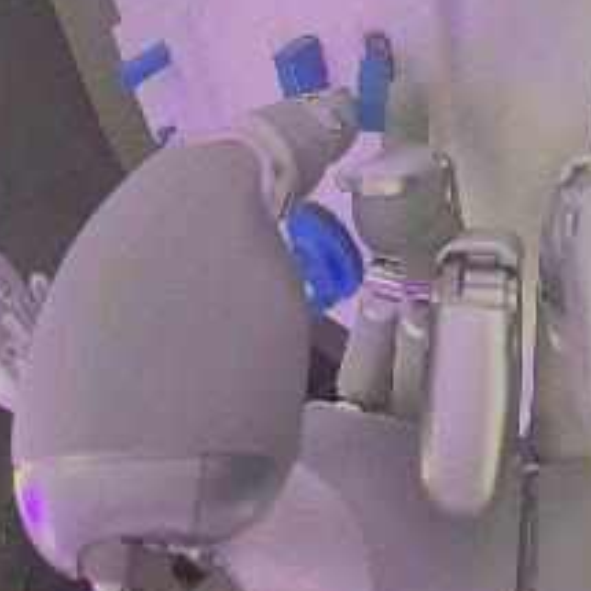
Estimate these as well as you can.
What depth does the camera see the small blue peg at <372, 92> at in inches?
4.7in
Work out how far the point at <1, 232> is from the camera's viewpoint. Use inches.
40.4in
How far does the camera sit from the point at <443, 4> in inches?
3.9in
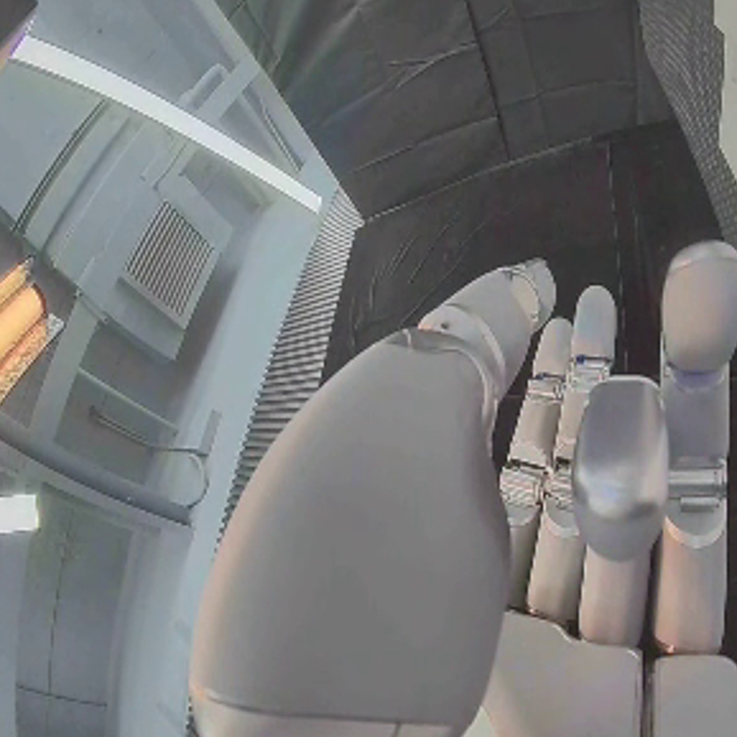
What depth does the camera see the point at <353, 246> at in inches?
55.0in
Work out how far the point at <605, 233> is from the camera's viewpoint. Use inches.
29.2in
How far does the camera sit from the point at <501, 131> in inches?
41.5in
